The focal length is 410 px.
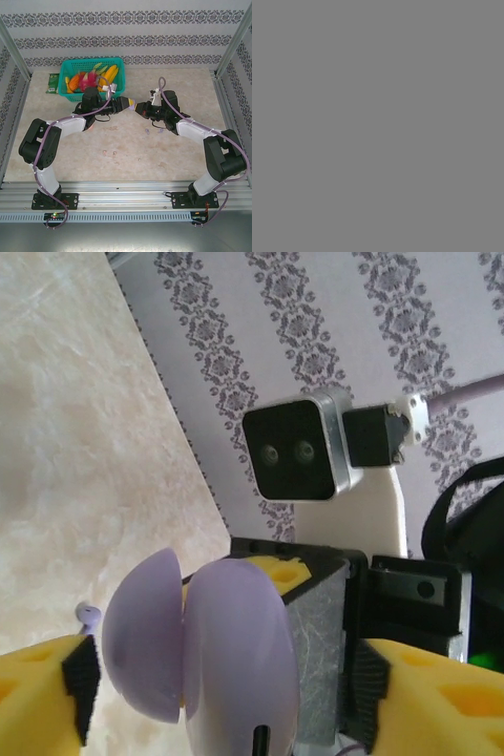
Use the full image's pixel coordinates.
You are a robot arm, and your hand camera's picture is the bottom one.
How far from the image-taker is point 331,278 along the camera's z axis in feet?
1.940

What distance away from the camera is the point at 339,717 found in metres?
0.139

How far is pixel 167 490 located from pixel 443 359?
1.379 feet

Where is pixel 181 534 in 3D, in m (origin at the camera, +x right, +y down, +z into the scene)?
(-0.086, 0.037, 0.493)

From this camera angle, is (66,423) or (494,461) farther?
(66,423)

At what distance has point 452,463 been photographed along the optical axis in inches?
24.42

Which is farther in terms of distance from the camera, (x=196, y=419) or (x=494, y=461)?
(x=196, y=419)

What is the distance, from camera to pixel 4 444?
0.291 metres

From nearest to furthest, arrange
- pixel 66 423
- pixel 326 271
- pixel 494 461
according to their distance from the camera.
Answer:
pixel 494 461
pixel 66 423
pixel 326 271

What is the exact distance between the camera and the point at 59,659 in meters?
0.078

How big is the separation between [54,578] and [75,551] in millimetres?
34

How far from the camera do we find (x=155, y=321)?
0.658 m

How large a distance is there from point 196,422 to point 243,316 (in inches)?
7.02

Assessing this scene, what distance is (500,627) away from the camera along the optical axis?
230 mm

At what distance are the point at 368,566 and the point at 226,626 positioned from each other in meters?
0.107

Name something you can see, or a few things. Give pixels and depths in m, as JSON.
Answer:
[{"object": "open purple charging case", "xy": [210, 662], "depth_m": 0.079}]

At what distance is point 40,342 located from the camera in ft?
1.209

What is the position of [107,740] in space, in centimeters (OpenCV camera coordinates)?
(-10.3, 17.0, 28.5)
